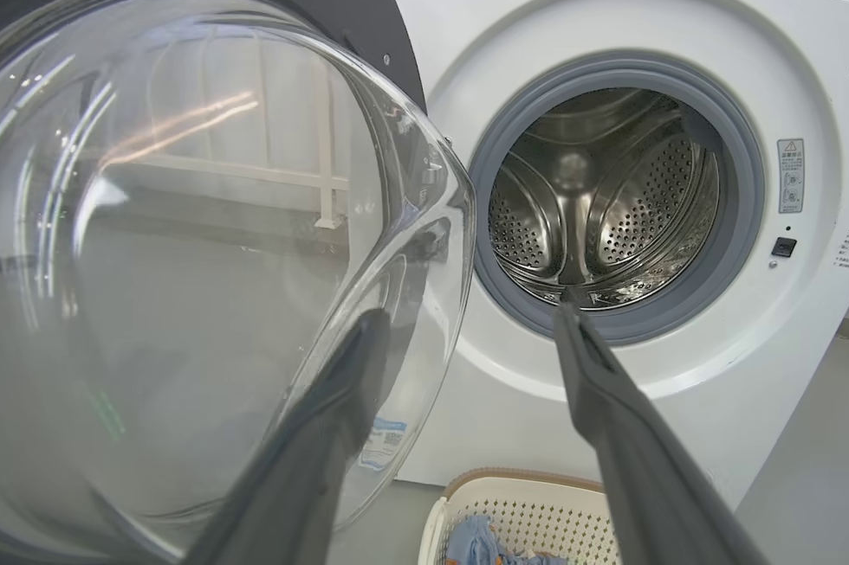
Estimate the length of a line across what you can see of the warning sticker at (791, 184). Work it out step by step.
Actual size: about 7.6 cm
Edge pixels: (790, 139), (792, 212)
Size in the image = sqrt((792 - 790)^2 + (212 - 139)^2) = 73 px
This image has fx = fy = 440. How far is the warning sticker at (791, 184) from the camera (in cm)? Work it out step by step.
Depth = focal length * actual size / size in the image = 440 * 7.6 / 73 = 45.8 cm
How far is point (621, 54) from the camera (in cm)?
39.8
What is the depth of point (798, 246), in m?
0.46
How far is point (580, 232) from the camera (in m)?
0.73
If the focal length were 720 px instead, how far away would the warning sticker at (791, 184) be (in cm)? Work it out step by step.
Depth = focal length * actual size / size in the image = 720 * 7.6 / 73 = 75.0 cm
